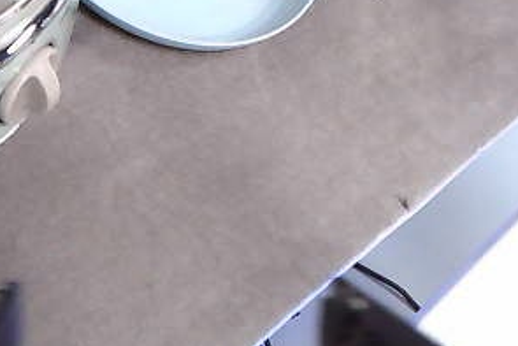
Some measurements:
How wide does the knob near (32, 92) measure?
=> 0.03m
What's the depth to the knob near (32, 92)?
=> 0.34m
